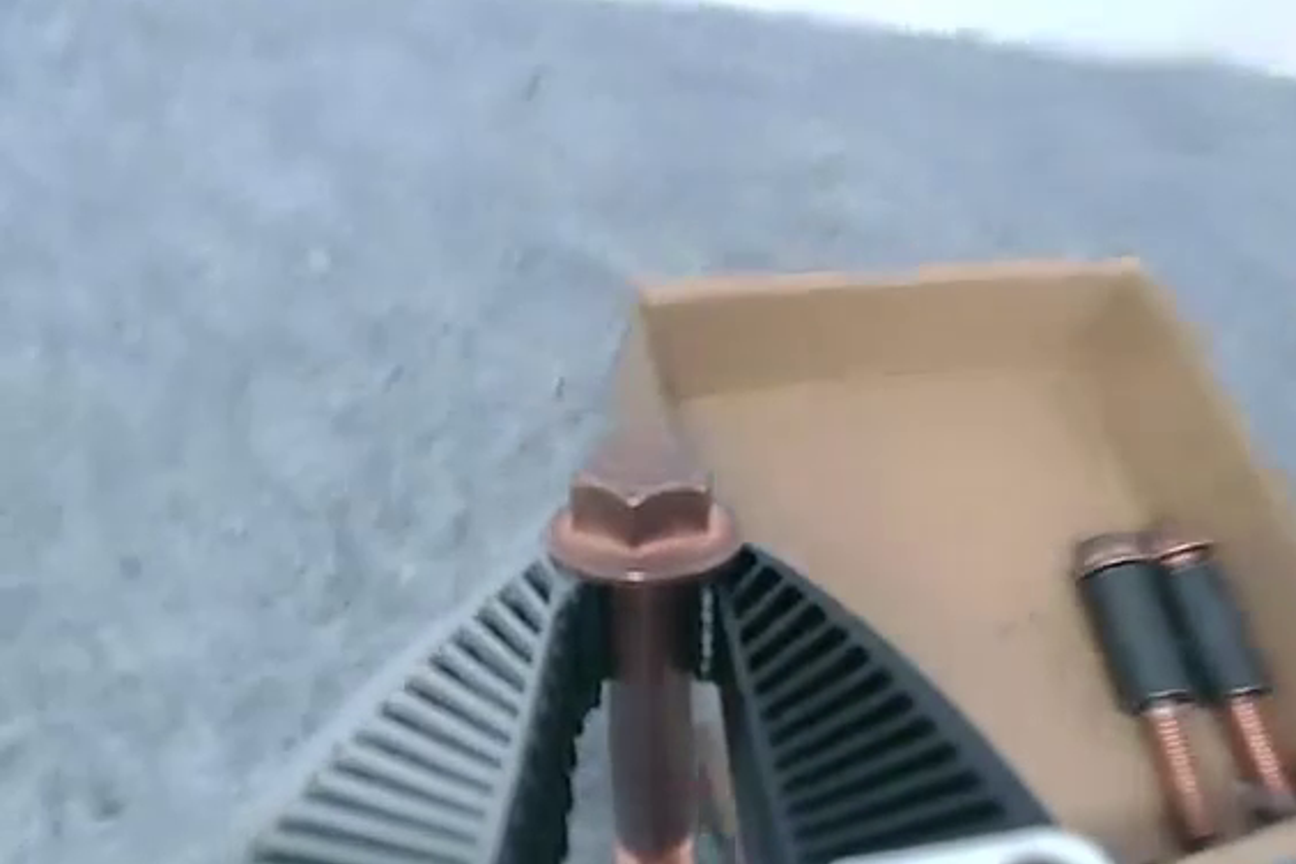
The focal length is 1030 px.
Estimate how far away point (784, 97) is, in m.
0.365
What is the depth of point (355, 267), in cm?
28.7
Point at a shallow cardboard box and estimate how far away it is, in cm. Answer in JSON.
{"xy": [922, 433], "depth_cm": 28.8}
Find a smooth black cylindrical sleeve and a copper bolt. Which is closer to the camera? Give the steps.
Smooth black cylindrical sleeve: pixel (1120, 594), depth ≈ 25.6 cm
Copper bolt: pixel (639, 529), depth ≈ 10.6 cm
Comparison: 10.6 < 25.6
Closer to the camera: copper bolt
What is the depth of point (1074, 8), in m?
0.402
